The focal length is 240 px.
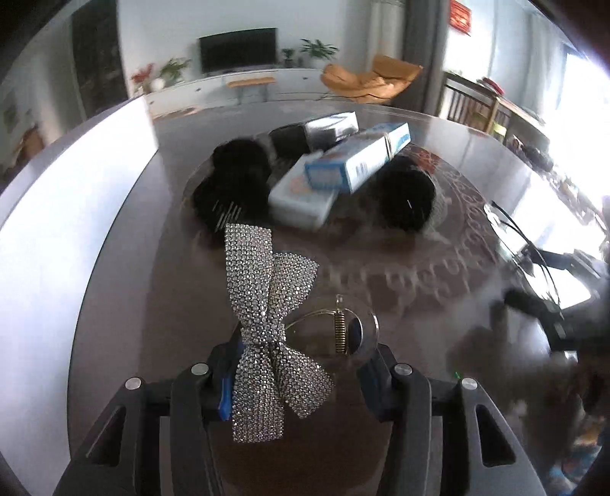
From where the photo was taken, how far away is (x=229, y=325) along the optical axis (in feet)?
0.41

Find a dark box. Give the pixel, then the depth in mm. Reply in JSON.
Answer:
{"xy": [328, 128], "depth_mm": 229}

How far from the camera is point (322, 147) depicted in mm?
228

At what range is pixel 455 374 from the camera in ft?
0.36

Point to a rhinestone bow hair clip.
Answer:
[267,324]

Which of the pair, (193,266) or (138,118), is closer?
(193,266)

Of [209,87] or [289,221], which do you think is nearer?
[289,221]

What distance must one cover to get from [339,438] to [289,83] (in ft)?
8.79

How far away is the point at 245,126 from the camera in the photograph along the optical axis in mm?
317

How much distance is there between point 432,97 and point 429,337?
2.39 metres

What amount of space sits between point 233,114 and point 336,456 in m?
0.49

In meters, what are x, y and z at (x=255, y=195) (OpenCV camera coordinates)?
(-0.032, -0.050, 0.163)

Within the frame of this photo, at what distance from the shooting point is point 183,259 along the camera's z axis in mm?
151

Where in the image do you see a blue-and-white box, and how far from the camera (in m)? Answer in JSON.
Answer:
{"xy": [354, 160], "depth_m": 0.160}

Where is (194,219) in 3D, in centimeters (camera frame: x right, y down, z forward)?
(-8.6, -3.6, 17.7)

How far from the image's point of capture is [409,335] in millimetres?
121

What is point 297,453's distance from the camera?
0.273ft

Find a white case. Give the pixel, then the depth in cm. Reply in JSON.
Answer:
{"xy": [301, 198], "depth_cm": 16.7}

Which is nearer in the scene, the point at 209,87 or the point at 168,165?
the point at 168,165

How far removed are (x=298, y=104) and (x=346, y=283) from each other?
17.64 inches

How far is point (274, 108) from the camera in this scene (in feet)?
1.29
